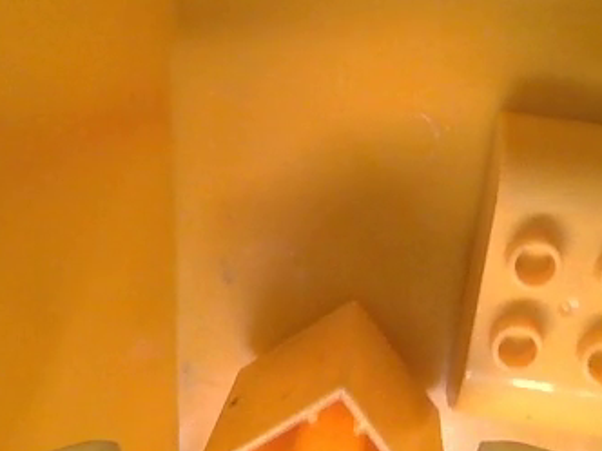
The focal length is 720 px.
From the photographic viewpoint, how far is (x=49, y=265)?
0.10 m

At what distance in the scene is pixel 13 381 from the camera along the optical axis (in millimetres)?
97

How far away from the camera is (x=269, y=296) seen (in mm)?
159

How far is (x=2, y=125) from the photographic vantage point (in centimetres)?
8.9

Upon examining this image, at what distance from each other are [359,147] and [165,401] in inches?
2.79

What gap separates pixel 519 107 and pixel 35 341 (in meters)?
0.10

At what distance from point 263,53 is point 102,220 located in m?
0.05

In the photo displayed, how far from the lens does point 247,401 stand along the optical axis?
14.0 cm

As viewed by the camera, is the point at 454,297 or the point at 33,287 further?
the point at 454,297

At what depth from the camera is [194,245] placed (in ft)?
0.52

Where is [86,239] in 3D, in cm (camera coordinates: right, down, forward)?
(-3.5, 0.2, 11.5)

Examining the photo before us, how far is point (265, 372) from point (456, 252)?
0.05m

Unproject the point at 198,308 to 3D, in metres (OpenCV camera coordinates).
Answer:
(-0.023, 0.019, 0.162)

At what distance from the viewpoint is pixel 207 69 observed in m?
0.15

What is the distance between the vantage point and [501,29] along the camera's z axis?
0.450ft

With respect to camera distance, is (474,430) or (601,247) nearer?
(601,247)

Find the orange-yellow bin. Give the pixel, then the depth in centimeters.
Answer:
(26,125), 9.4 centimeters

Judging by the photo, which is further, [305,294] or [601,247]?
[305,294]
